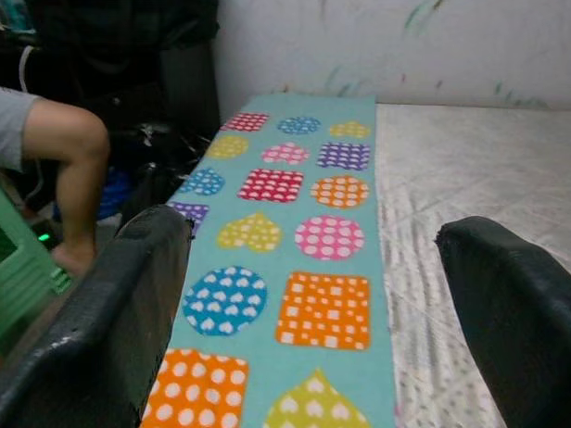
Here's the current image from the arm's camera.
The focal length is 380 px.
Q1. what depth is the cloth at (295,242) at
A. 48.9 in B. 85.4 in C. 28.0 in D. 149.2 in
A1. C

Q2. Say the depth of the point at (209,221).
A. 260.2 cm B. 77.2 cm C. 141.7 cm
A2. B

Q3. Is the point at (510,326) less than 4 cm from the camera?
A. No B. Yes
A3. A

